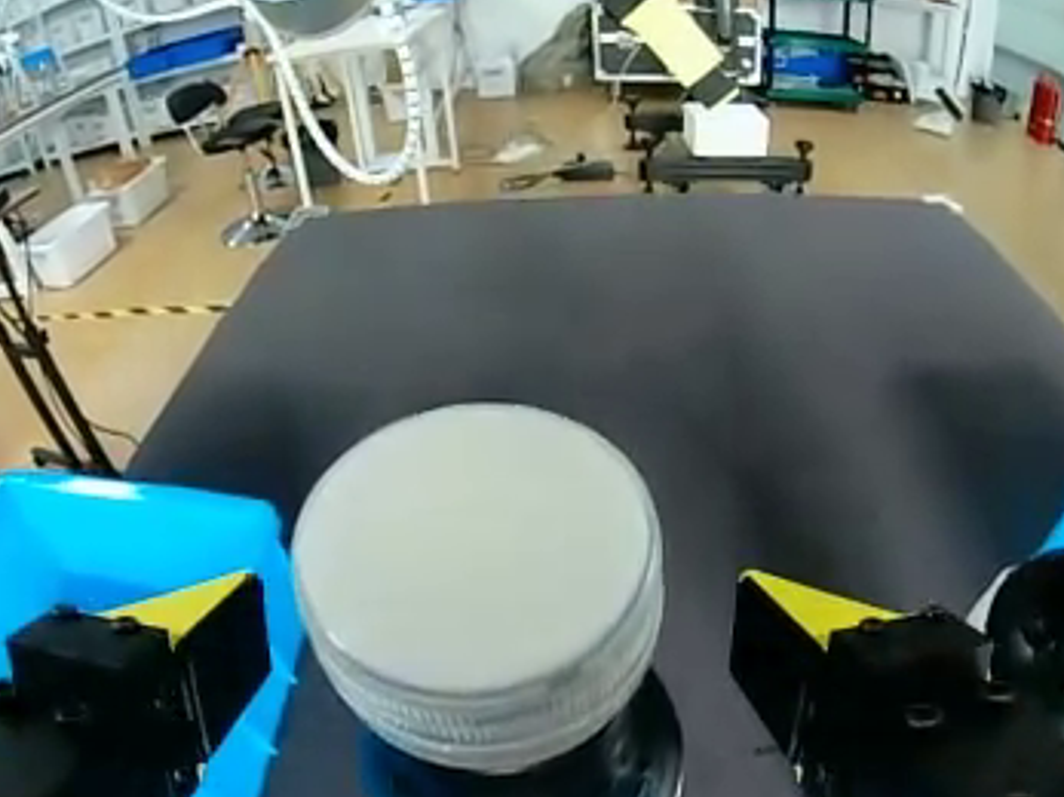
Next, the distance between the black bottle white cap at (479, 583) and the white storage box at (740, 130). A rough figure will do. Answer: Estimated: 249 cm.
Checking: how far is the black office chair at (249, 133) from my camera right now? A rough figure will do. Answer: The depth is 219 cm.
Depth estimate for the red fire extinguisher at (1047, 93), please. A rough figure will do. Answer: It's about 277 cm away.
